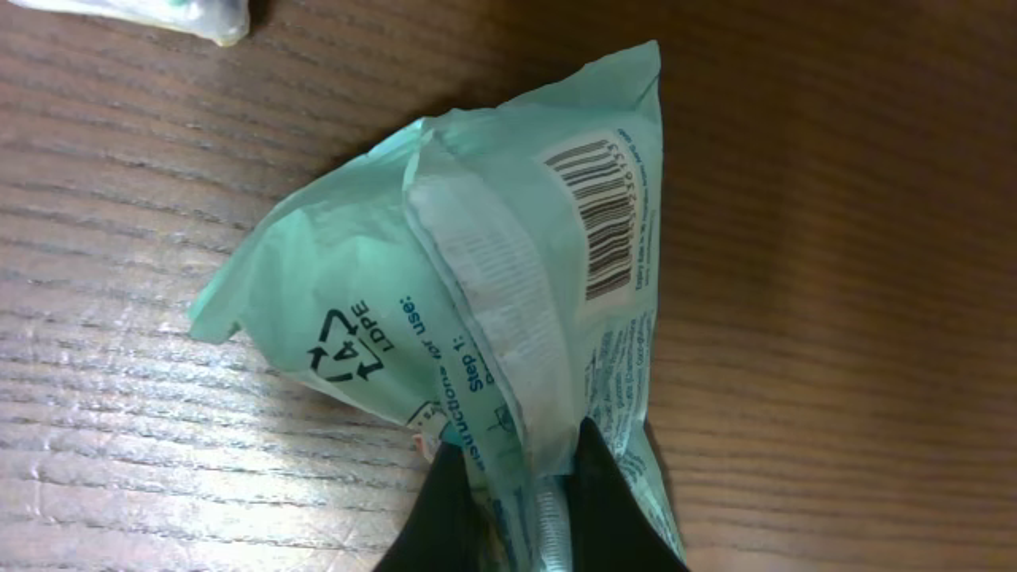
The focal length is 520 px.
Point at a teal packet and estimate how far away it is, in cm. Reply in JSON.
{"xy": [436, 286], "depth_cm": 7.8}
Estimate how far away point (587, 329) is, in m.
0.089
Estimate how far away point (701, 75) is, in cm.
10.4
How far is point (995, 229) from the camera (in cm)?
13.5
